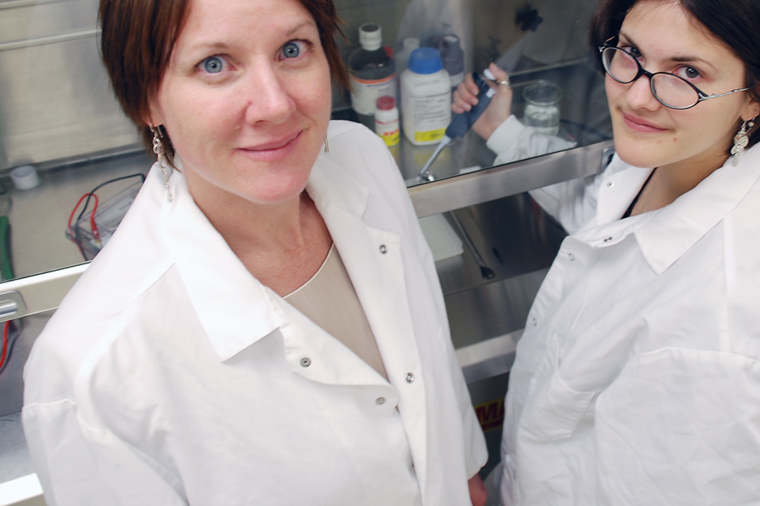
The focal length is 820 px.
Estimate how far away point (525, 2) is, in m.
1.388
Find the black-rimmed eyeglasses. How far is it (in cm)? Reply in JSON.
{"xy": [657, 81], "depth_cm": 94.5}
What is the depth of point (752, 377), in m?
0.907
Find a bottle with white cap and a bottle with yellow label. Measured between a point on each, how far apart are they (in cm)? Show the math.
Bottle with white cap: pixel (370, 73), depth ≈ 126.1 cm
Bottle with yellow label: pixel (425, 97), depth ≈ 125.5 cm
Gap across the image ≈ 9.2 cm
Depth gap = 126.1 − 125.5 = 0.6 cm
Distance = √(gap across the image² + depth gap²) = √(9.2² + 0.6²) = 9.2 cm
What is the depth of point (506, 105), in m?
1.322
